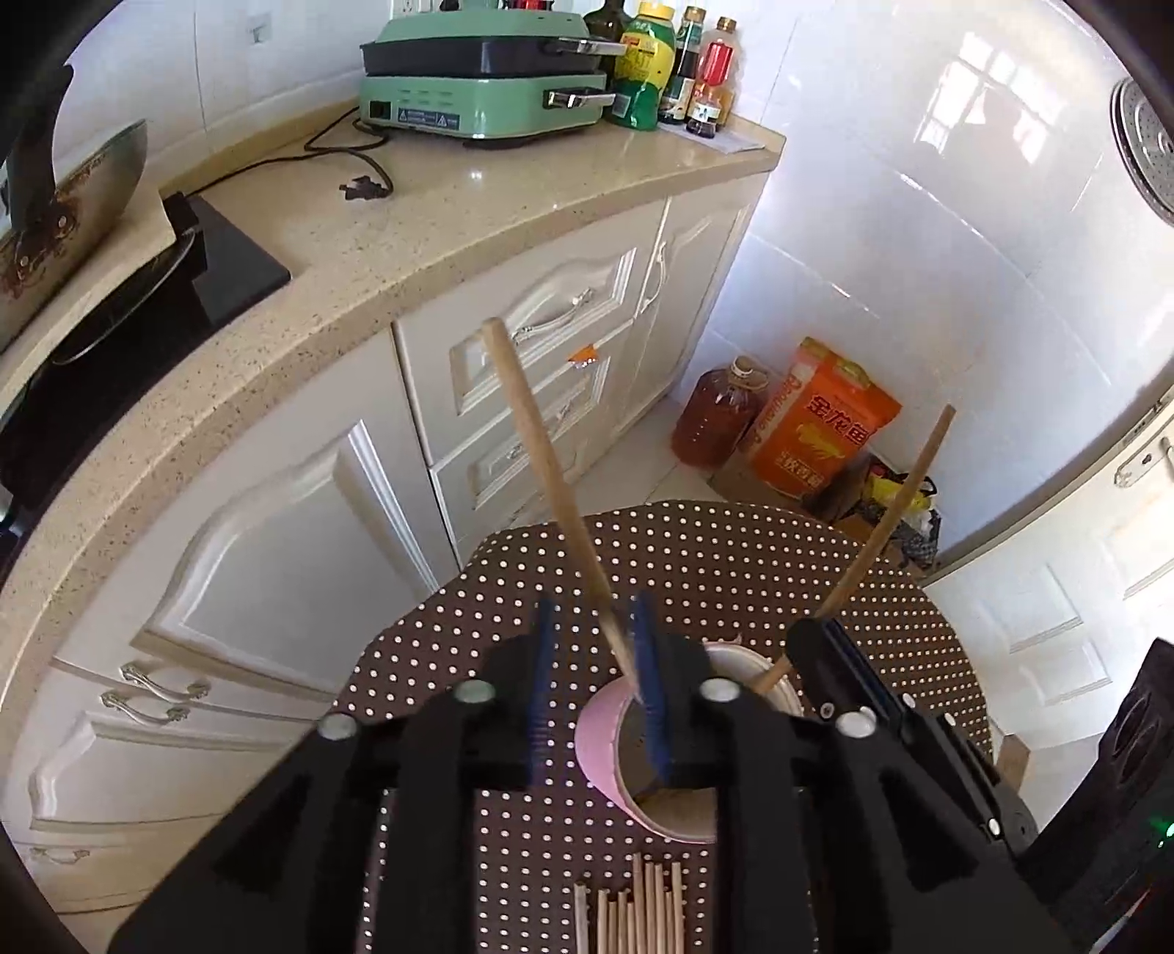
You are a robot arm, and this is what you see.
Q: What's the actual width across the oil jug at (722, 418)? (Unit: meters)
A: About 0.157 meters across.
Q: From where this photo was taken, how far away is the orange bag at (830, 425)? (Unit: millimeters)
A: 902 millimeters.
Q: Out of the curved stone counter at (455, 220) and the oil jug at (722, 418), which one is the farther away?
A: The oil jug.
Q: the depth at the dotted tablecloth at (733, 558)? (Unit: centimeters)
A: Around 29.5 centimeters.
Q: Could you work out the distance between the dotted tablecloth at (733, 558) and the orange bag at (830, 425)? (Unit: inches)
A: It comes to 30.4 inches.
